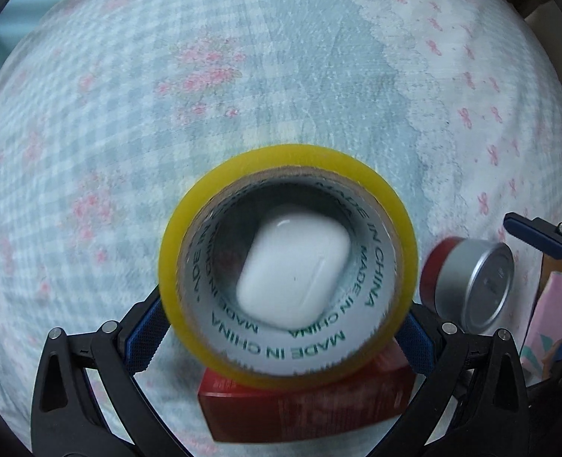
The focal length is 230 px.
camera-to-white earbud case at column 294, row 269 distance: 8.9 cm
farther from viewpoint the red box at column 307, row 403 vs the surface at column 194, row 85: The surface at column 194, row 85
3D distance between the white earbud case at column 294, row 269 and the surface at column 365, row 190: 4.1 cm
